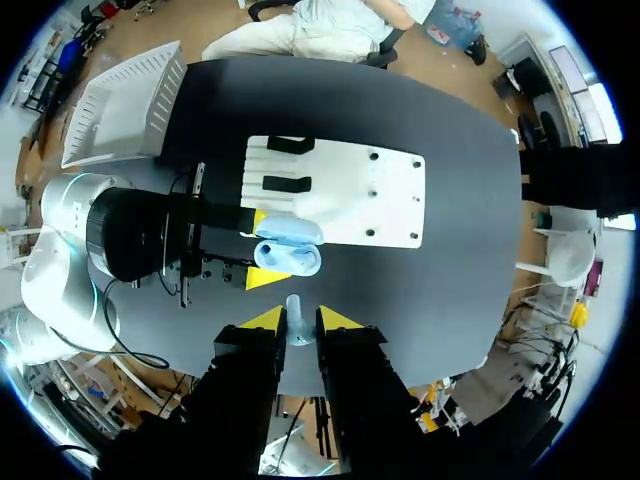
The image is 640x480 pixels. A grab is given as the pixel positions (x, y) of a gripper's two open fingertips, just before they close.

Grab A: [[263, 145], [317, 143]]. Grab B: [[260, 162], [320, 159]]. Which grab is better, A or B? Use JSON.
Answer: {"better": "A", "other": "slips"}

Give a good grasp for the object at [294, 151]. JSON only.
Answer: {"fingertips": [[289, 161], [291, 135]]}

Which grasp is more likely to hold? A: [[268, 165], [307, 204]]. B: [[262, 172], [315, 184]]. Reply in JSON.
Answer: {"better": "B", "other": "slips"}

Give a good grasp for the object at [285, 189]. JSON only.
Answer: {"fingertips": [[258, 185], [317, 186]]}

